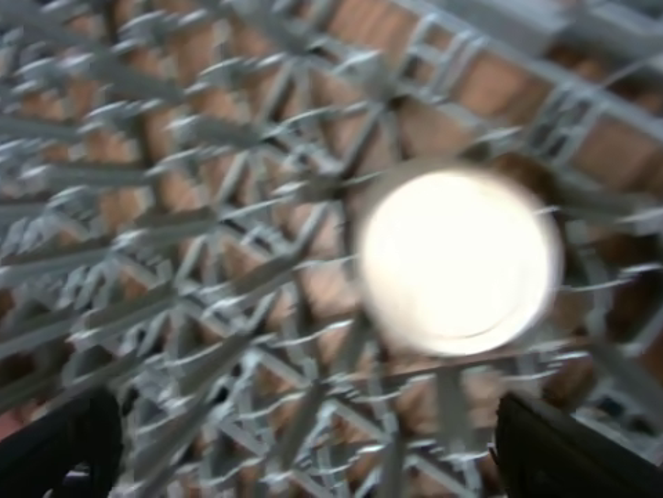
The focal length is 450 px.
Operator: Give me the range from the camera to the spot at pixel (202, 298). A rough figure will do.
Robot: approx. 27 cm
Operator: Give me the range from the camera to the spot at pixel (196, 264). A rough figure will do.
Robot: approx. 27 cm
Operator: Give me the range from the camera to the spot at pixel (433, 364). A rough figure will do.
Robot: approx. 25 cm
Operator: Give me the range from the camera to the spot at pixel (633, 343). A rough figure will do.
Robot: approx. 23 cm
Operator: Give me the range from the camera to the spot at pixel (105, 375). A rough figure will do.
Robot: approx. 28 cm
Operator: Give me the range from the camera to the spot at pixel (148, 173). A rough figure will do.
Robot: approx. 26 cm
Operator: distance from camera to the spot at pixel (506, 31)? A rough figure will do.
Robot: approx. 20 cm
